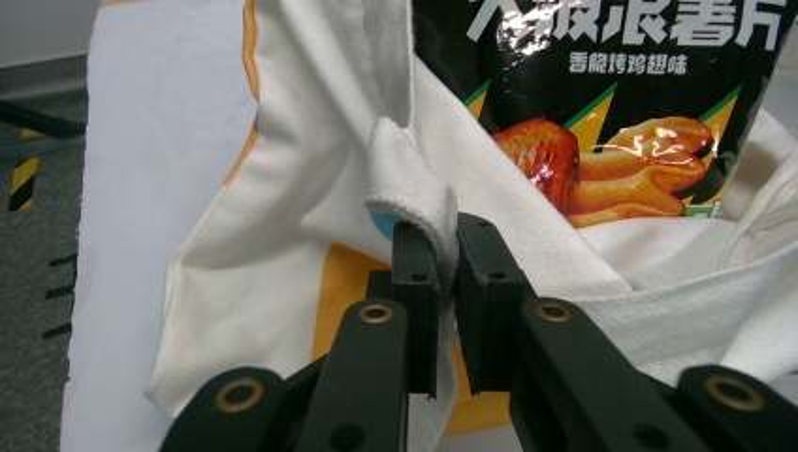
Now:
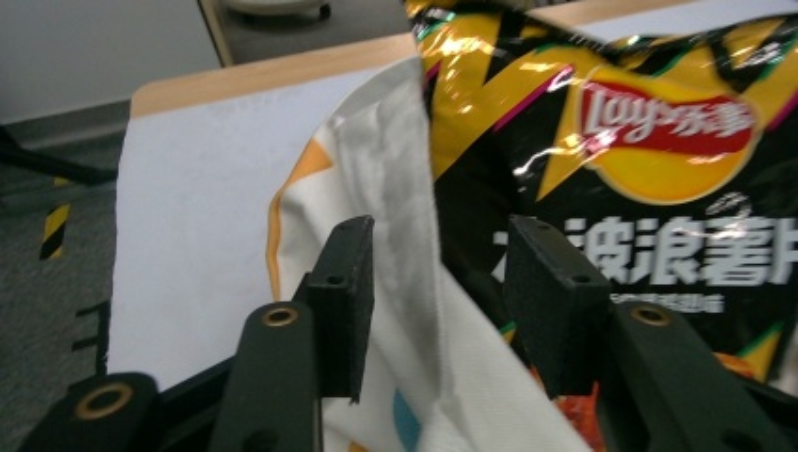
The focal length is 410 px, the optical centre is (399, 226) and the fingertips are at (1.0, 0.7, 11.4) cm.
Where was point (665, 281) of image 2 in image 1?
[635, 40]
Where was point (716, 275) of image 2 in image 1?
[684, 35]
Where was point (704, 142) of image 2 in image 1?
out of view
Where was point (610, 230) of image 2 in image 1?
out of view
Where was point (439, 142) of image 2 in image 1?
out of view
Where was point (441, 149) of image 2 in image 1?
out of view
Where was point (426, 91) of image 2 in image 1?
out of view
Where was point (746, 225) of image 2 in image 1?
out of view
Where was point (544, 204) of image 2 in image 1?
out of view
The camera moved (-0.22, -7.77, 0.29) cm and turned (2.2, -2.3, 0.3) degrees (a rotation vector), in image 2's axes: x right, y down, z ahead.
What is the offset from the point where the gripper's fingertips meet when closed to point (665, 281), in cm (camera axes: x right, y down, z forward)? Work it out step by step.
Same point in image 1: (635, 40)
Lens distortion: small
With the camera's turn undone = (635, 40) rotated by (-2.2, 2.3, -0.3) degrees = (652, 53)
Parallax in y = 53 - 281 = -228 px
Pixels from centre = 53 - 226 = -173 px
Depth = (focal length * move down - pixels from centre * move ahead) / parallax = (410 * (-7.77) - (-173) * 0.29) / (-228) = (-3185.7 - (-50.17)) / (-228) = -3135.53 / (-228) = 13.8 cm
Right of the camera = (x - centre x) * depth / focal length = (665 - 399) * 13.8 / 410 = 9.0 cm
Down from the camera = (y - centre y) * depth / focal length = (281 - 226) * 13.8 / 410 = 1.9 cm
Offset = (right, down, depth) - fingertips = (9.0, 1.9, 13.8) - (1.0, 0.7, 11.4) = (8.0, 1.2, 2.4) cm
If I closed now, would that point be between the fingertips? no
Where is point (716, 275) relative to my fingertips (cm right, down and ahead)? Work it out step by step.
Same point in image 1: (684, 35)
Lens distortion: small
With the camera's turn undone = (684, 35) rotated by (-2.2, 2.3, -0.3) degrees = (703, 47)
Parallax in y = 47 - 275 = -228 px
Pixels from centre = 47 - 226 = -179 px
Depth = (focal length * move down - pixels from centre * move ahead) / parallax = (410 * (-7.77) - (-179) * 0.29) / (-228) = (-3185.7 - (-51.91)) / (-228) = -3133.79 / (-228) = 13.7 cm
Right of the camera = (x - centre x) * depth / focal length = (716 - 399) * 13.7 / 410 = 10.6 cm
Down from the camera = (y - centre y) * depth / focal length = (275 - 226) * 13.7 / 410 = 1.6 cm
Offset = (right, down, depth) - fingertips = (10.6, 1.6, 13.7) - (1.0, 0.7, 11.4) = (9.6, 0.9, 2.3) cm
If I closed now, would that point be between the fingertips? no
